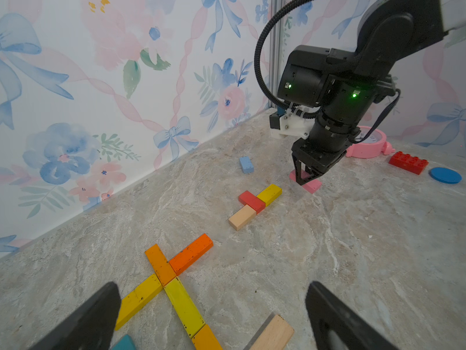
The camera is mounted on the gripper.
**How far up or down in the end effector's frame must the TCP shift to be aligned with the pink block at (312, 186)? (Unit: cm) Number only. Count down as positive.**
+11.7

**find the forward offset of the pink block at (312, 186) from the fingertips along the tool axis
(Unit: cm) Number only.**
30.2

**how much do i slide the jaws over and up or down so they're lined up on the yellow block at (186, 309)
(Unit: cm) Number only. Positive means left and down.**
+4.5, +22.7

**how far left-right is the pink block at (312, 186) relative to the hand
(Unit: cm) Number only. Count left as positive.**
-21.0

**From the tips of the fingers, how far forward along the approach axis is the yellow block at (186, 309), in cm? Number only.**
12.7

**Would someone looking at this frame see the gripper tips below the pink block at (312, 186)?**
yes

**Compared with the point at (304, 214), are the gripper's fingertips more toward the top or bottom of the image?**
bottom

